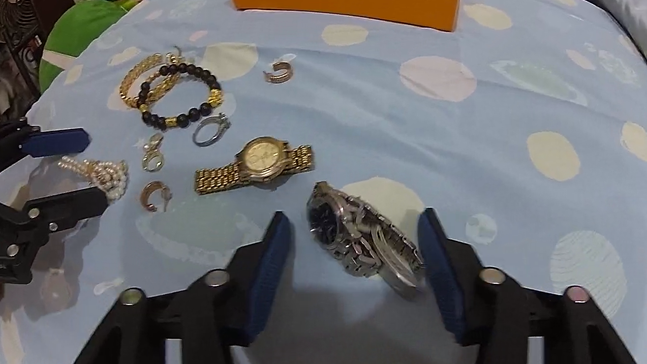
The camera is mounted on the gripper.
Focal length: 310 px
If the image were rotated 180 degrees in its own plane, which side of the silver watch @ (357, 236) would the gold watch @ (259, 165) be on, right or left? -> Right
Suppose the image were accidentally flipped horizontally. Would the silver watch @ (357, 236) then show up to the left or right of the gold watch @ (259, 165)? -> Left
